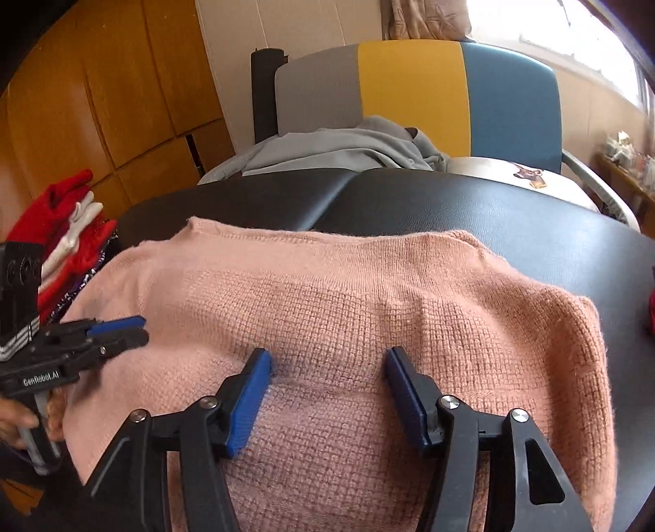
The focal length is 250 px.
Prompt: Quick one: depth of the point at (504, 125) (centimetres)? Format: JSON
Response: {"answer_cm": 55.8}

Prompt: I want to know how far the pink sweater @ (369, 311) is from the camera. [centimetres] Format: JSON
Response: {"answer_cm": 13.4}

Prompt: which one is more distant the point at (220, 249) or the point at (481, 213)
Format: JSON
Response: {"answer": "point at (481, 213)"}

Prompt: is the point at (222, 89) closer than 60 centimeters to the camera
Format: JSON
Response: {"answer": false}

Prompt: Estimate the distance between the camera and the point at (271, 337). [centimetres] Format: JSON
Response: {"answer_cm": 12.9}

